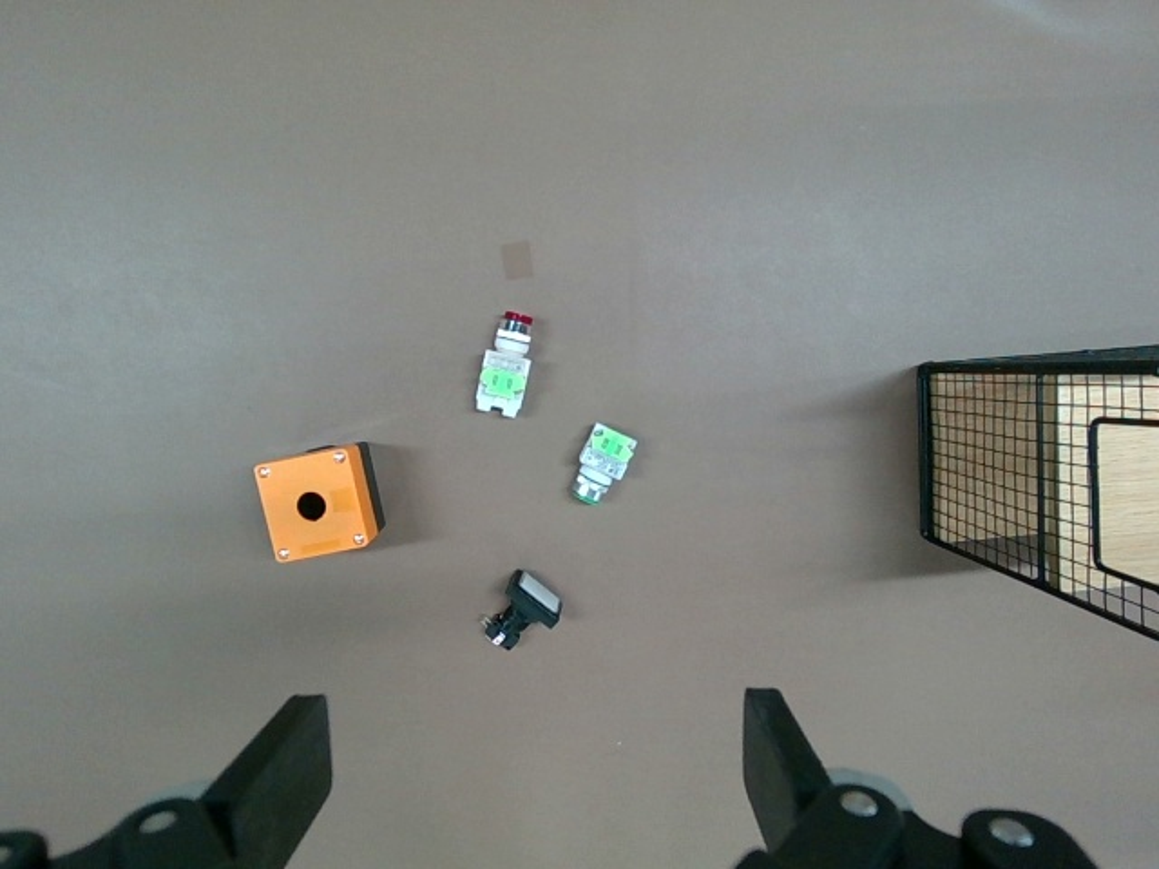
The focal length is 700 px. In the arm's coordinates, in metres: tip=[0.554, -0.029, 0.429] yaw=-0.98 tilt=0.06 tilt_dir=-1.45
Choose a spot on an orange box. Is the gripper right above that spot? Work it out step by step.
Orange box: at (319, 493)
Where the gripper would land: (546, 457)
Error right in the picture ~ -0.171 m
Error up in the picture ~ -0.015 m
Picture right, in the arm's axes = (cos(yaw), sin(yaw)) = (cos(-0.98), sin(-0.98)) = (0.557, -0.830)
Picture up, in the arm's axes = (-sin(yaw), cos(yaw)) = (0.830, 0.557)
Move = error right * picture right + error up * picture up = -0.171 * (0.557, -0.830) + (-0.015) * (0.830, 0.557) = (-0.108, 0.134) m
Target = tip + move = (0.554, -0.029) + (-0.108, 0.134) = (0.446, 0.105) m
Distance to move = sqrt((-0.108)**2 + 0.134**2) = 0.172 m
Lined up (within 0.02 m)? 0.172 >= 0.02, so no
